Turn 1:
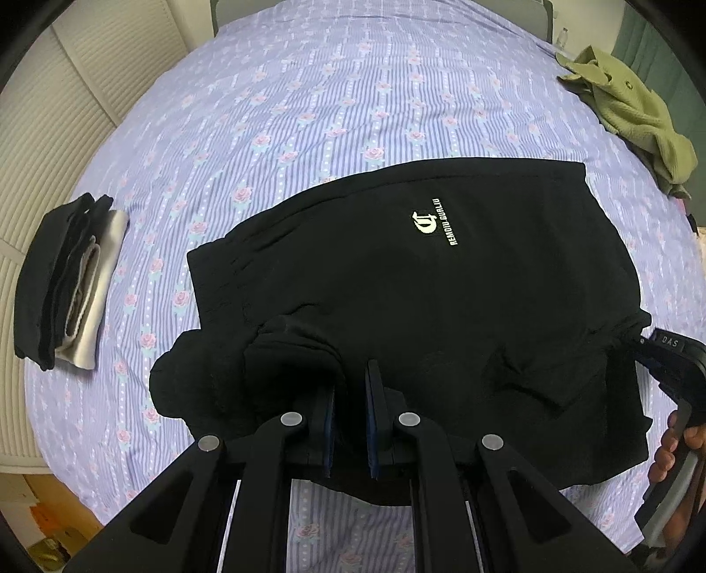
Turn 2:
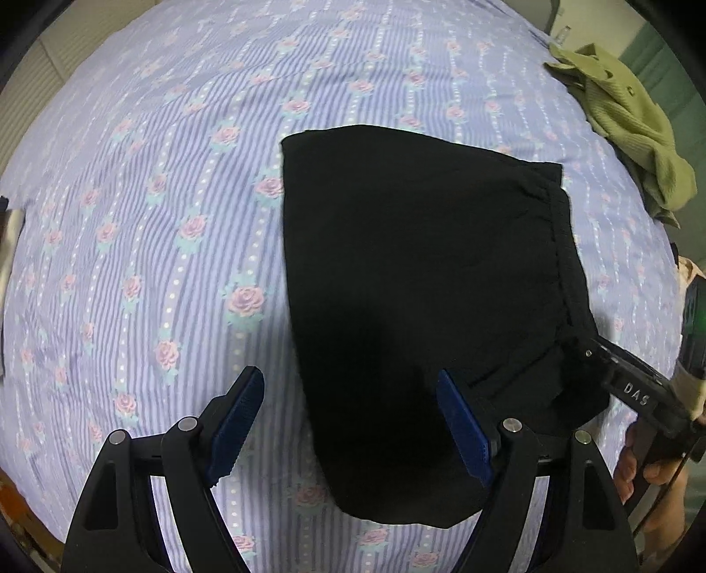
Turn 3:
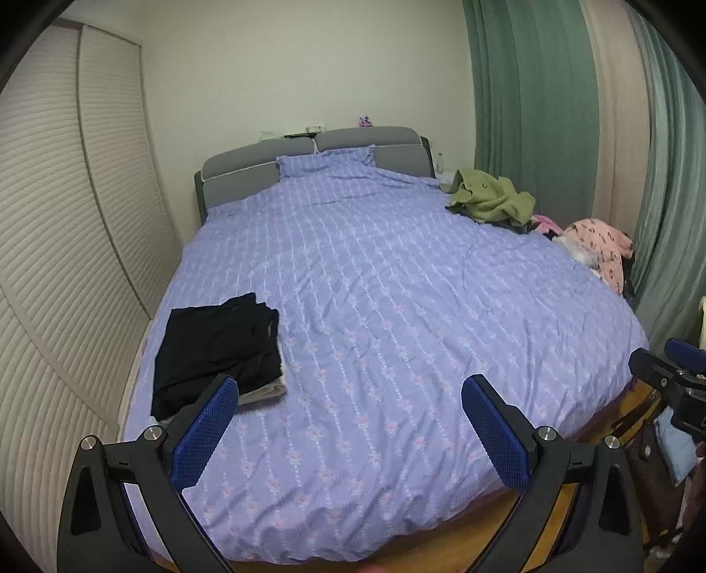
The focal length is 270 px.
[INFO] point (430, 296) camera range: 30 inches
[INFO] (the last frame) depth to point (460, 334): 25 inches
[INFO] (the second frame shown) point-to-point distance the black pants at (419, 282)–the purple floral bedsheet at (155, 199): 8 inches
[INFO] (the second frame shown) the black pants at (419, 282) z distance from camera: 6 inches
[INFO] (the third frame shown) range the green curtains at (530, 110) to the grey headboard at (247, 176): 86 inches
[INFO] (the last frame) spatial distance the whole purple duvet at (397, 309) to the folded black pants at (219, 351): 18 inches
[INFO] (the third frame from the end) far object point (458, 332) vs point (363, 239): point (363, 239)
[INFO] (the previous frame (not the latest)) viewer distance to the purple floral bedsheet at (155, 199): 6 inches
